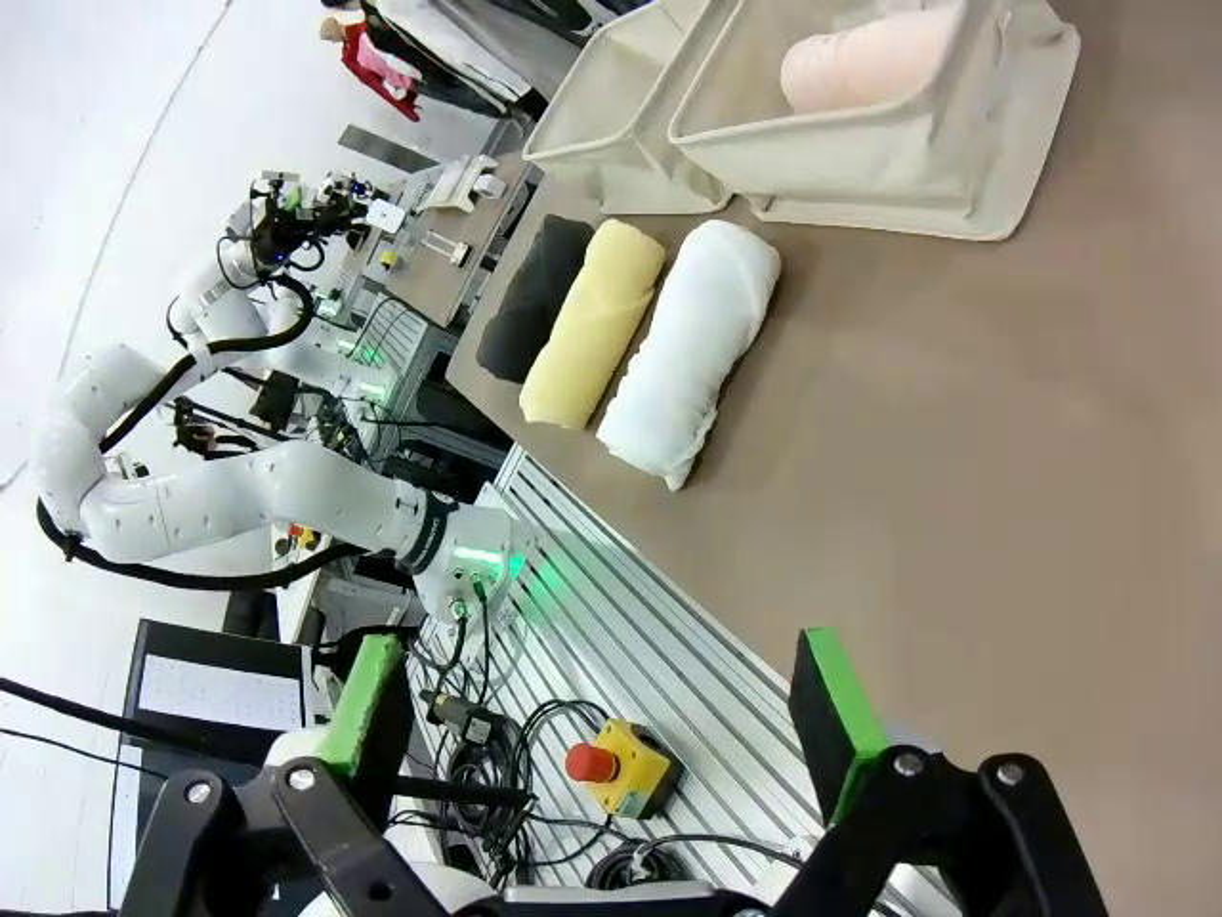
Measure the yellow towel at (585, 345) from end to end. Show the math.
Actual size ~ 20.9 cm
Opposite edges: (550, 421), (638, 232)
Size in pixels = sqrt((638 - 550)**2 + (421 - 232)**2) = 208 px
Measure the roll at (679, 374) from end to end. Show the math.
Actual size ~ 20.6 cm
Opposite edges: (637, 466), (746, 231)
Size in pixels = sqrt((746 - 637)**2 + (466 - 231)**2) = 259 px
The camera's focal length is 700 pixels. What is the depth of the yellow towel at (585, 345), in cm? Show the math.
Depth = focal length * actual size / size in pixels = 700 * 20.9 / 208 = 70.3 cm
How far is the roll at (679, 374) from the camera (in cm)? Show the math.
Depth = focal length * actual size / size in pixels = 700 * 20.6 / 259 = 55.7 cm
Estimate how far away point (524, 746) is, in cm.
84.9
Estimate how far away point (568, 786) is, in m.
0.764
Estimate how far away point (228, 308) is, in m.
0.970
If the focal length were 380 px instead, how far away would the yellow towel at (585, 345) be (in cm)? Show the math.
Depth = focal length * actual size / size in pixels = 380 * 20.9 / 208 = 38.2 cm
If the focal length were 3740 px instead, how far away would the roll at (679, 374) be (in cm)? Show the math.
Depth = focal length * actual size / size in pixels = 3740 * 20.6 / 259 = 297.5 cm
